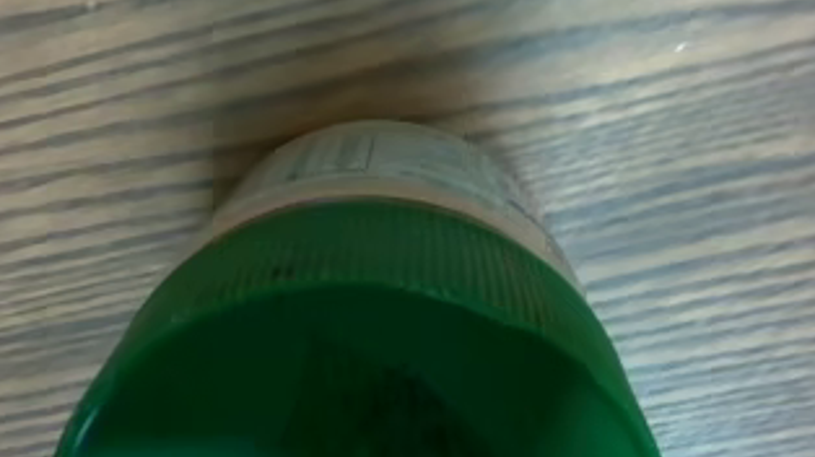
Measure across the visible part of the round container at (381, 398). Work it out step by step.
Real size ~ 5.0 cm
Edges: (84, 398), (632, 398)
Size in the image = 632 - 84 = 548 px
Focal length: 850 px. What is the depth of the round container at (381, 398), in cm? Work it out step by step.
Depth = focal length * real size / size in the image = 850 * 5.0 / 548 = 7.8 cm
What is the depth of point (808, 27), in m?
0.152
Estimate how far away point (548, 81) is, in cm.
15.6
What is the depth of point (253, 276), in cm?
7.8
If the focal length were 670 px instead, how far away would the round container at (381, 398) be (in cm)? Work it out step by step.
Depth = focal length * real size / size in the image = 670 * 5.0 / 548 = 6.1 cm
